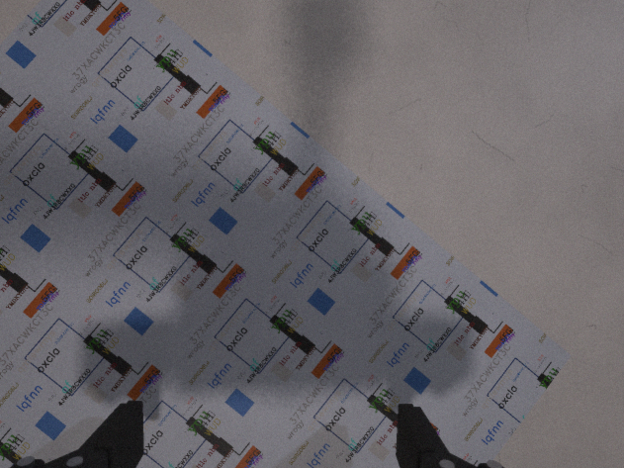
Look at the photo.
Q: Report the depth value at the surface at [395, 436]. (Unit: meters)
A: Approximately 0.199 m.
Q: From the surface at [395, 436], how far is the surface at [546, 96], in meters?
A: Approximately 0.179 m.
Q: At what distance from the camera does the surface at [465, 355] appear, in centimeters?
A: Approximately 20.2 cm.
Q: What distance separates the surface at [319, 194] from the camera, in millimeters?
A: Approximately 198 mm.
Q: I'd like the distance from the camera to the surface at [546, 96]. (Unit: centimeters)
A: Approximately 20.7 cm.
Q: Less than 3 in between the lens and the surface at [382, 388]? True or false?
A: False.
